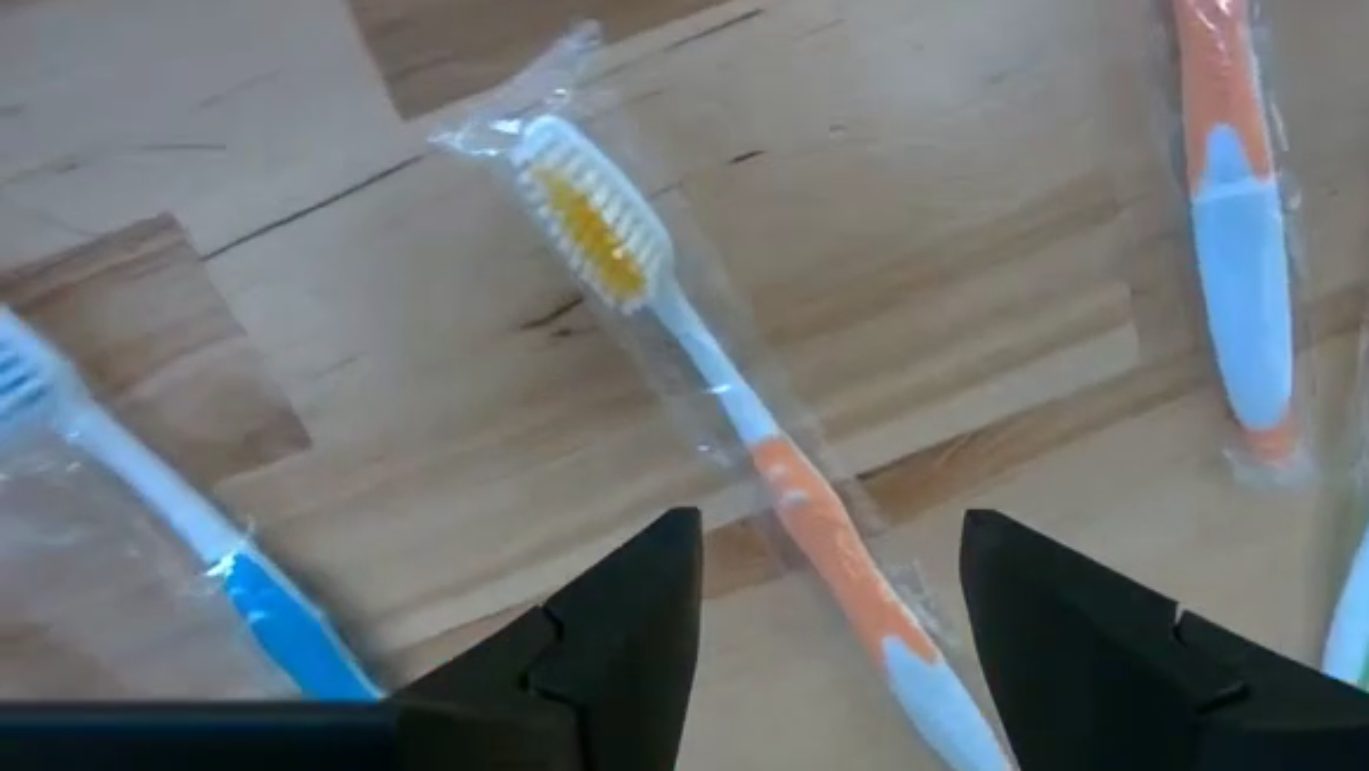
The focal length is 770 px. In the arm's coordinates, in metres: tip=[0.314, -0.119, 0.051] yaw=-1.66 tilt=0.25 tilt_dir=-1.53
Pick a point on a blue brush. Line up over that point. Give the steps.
Blue brush: pixel (213, 559)
Going straight down, the gripper lands at: (749, 433)
Error right in the picture ≈ -0.103 m
Error up in the picture ≈ -0.017 m
Picture right, in the arm's axes = (cos(yaw), sin(yaw)) = (cos(-1.66), sin(-1.66)) = (-0.089, -0.996)
Picture up, in the arm's axes = (-sin(yaw), cos(yaw)) = (0.996, -0.089)
Move = error right × picture right + error up × picture up = -0.103 × (-0.089, -0.996) + (-0.017) × (0.996, -0.089) = (-0.008, 0.104) m
Target = tip + move = (0.314, -0.119) + (-0.008, 0.104) = (0.306, -0.015) m
Distance to move = √((-0.008)² + 0.104²) = 0.104 m
Lined up before moving (within 0.02 m)? 0.104 ≥ 0.02, so no
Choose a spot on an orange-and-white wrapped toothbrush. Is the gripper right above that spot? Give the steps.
Orange-and-white wrapped toothbrush: pixel (755, 453)
Going straight down, the gripper lands at: (749, 433)
Error right in the picture ≈ 0.001 m
Error up in the picture ≈ -0.004 m
Picture right, in the arm's axes = (cos(yaw), sin(yaw)) = (cos(-1.66), sin(-1.66)) = (-0.089, -0.996)
Picture up, in the arm's axes = (-sin(yaw), cos(yaw)) = (0.996, -0.089)
Move = error right × picture right + error up × picture up = 0.001 × (-0.089, -0.996) + (-0.004) × (0.996, -0.089) = (-0.004, -0.001) m
Target = tip + move = (0.314, -0.119) + (-0.004, -0.001) = (0.310, -0.120) m
Distance to move = √((-0.004)² + (-0.001)²) = 0.004 m
Lined up (within 0.02 m)? 0.004 < 0.02, so yes
